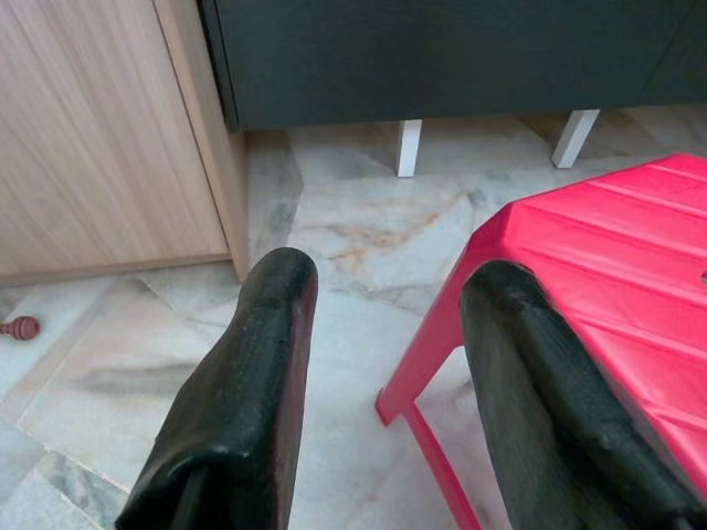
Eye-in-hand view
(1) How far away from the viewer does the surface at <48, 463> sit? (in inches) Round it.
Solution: About 25 in.
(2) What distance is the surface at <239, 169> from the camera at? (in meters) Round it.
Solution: 0.86 m from the camera.
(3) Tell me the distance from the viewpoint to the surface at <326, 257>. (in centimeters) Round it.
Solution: The surface at <326, 257> sits about 89 cm away.
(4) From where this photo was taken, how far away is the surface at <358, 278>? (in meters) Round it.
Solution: Around 0.86 m.
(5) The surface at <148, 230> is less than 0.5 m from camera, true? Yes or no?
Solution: No
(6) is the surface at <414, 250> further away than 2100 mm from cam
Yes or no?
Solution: No
